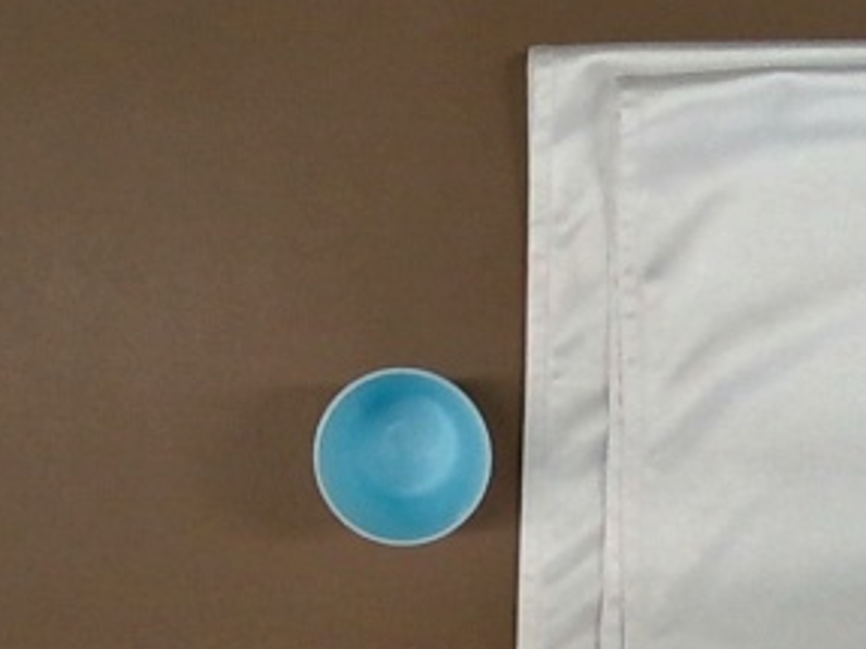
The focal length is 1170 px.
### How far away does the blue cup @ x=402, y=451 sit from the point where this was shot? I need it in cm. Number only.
58.6

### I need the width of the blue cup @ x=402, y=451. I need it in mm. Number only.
83

